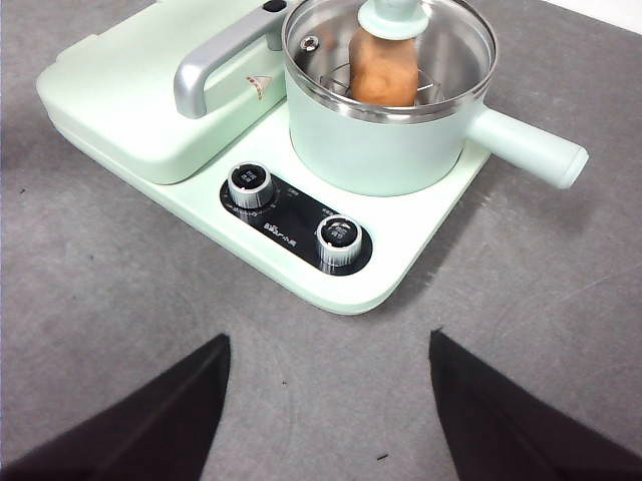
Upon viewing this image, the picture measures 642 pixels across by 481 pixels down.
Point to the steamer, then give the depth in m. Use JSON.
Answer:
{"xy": [371, 150], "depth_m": 0.324}

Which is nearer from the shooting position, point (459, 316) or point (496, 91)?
point (459, 316)

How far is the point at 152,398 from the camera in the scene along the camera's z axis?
0.285 ft

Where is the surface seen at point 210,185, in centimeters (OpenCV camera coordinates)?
(-9.6, -4.3, 36.5)

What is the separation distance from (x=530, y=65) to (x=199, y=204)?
437 millimetres

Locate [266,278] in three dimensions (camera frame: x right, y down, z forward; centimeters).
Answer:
(-5.3, 3.3, 38.3)

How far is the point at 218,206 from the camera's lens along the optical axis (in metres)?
0.353

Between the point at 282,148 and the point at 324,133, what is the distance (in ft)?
0.230

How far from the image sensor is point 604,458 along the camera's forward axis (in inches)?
2.67

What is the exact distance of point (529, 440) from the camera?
0.240ft

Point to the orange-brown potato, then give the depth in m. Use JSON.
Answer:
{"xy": [384, 66], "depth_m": 0.330}

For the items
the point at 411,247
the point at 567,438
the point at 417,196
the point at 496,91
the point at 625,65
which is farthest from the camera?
the point at 625,65

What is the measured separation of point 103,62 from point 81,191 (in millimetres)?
120

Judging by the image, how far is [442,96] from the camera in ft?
1.249

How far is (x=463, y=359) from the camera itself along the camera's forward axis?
104 mm

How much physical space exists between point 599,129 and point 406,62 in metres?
0.287

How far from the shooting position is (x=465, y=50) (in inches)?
14.00

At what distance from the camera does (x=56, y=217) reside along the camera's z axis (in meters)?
0.411

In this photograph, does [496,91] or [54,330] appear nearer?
[54,330]

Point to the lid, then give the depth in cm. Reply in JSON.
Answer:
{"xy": [451, 41], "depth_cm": 36.2}
